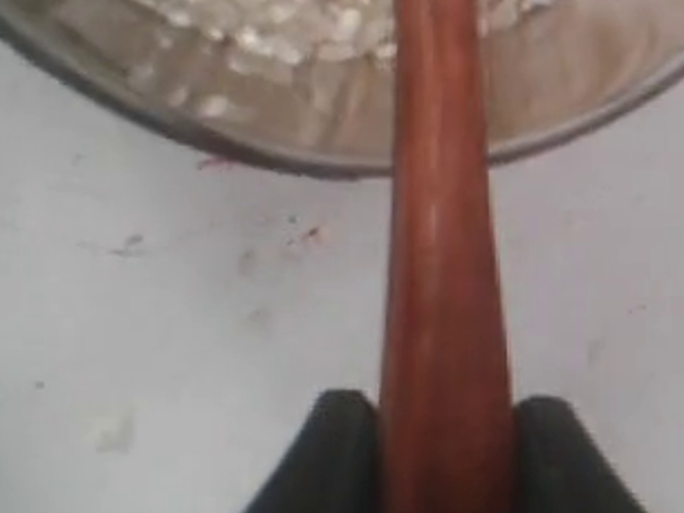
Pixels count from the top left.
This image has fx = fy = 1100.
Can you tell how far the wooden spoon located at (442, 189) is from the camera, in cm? About 10.2 centimeters
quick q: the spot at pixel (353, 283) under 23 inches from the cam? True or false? True
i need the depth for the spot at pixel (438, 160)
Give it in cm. About 10.3 centimeters
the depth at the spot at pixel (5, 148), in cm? About 18.3 centimeters
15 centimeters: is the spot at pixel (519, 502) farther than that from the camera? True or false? False
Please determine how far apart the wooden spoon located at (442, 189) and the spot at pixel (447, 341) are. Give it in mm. About 14 millimeters
